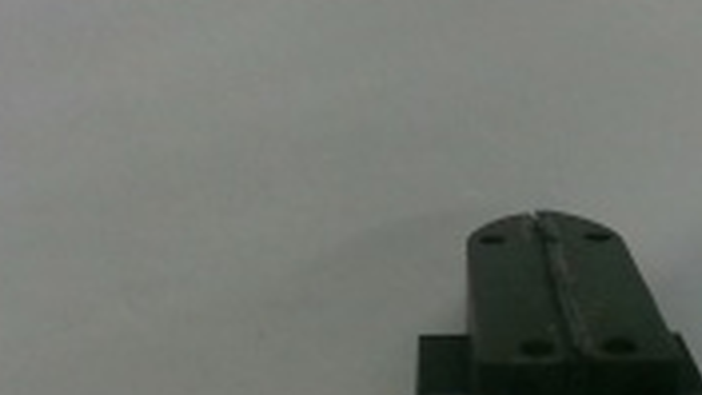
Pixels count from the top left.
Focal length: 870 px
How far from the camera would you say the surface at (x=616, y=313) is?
7.9 cm
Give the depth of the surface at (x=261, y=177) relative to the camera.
12.6 cm
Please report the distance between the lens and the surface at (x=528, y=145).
12.1 cm
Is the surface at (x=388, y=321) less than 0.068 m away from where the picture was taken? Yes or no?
no
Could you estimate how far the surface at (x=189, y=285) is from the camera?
12.2 cm
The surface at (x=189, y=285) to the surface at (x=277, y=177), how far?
1.9 cm
